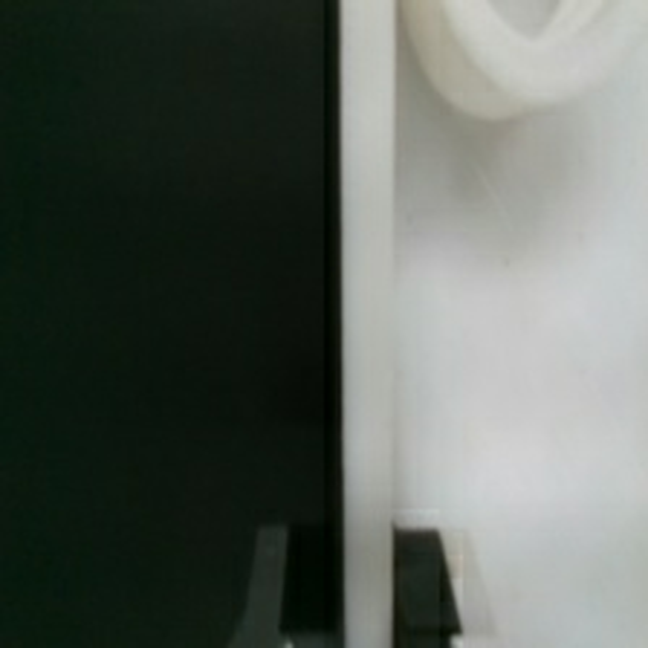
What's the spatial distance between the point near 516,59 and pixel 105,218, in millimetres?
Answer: 84
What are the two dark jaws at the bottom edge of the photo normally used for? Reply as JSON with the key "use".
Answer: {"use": "gripping objects"}
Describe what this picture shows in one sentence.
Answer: A blurry close-up shows a dark area on the left, a pale vertical strip beside it, a white surface on the right with part of a white ring-shaped object at the top, and black gripper fingers at the bottom.
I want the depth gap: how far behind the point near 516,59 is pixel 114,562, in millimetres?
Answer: 44
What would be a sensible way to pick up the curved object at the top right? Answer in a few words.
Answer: Pinch its rim gently
